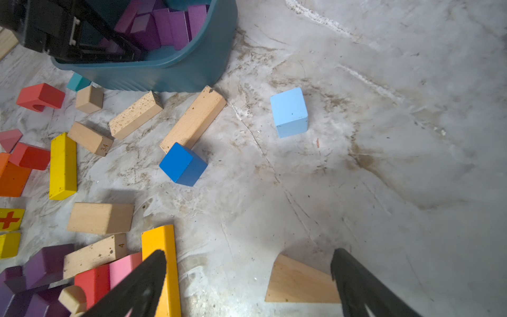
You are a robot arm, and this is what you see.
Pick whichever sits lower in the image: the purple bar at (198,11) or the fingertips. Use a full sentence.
The fingertips are lower in the image.
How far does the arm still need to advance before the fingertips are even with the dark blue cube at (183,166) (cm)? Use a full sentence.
Depth-wise, along the approach, the dark blue cube at (183,166) lies in front of the fingers by 9cm.
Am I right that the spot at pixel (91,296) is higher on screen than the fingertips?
No.
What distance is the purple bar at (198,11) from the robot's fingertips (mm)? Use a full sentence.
The Euclidean distance from the gripper fingertips to the purple bar at (198,11) is 278mm.
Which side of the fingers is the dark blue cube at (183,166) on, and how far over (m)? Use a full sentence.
To be in line with the dark blue cube at (183,166), the fingertips should slide 0.07m to the left.
